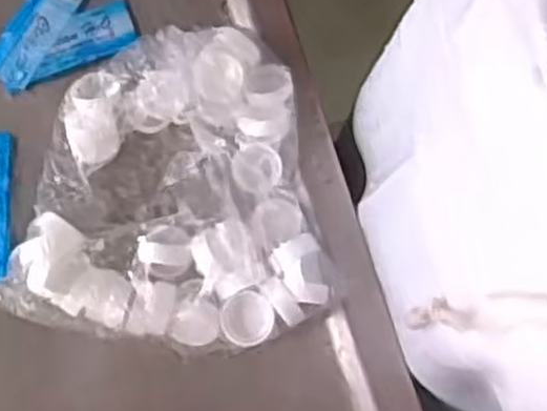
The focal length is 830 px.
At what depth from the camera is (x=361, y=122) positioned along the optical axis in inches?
20.49

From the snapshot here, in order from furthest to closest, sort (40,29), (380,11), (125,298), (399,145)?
(380,11)
(40,29)
(125,298)
(399,145)

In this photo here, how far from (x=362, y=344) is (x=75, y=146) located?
0.703ft

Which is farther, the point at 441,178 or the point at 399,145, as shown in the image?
the point at 399,145

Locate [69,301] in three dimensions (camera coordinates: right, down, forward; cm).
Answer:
(-12.0, 5.5, 49.2)

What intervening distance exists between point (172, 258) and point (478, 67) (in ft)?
0.81

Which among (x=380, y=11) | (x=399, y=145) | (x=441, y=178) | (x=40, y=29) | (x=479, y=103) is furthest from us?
(x=380, y=11)

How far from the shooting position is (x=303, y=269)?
1.633 feet

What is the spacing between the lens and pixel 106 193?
1.724ft

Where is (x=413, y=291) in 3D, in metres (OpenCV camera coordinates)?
(0.070, 0.042, 0.423)

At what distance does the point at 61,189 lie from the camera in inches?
20.61

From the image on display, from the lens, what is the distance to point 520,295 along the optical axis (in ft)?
0.98

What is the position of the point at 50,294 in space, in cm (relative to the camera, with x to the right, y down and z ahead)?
(-13.1, 5.2, 49.0)

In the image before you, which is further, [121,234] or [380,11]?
[380,11]

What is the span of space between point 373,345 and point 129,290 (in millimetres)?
147

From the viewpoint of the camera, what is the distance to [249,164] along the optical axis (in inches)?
20.71

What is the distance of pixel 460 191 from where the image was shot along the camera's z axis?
333 millimetres

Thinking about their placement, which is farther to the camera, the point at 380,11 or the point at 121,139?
the point at 380,11

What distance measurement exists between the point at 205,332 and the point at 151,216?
0.266ft

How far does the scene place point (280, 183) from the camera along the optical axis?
1.696ft

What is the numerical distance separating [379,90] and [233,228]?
125mm

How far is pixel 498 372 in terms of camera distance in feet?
1.08
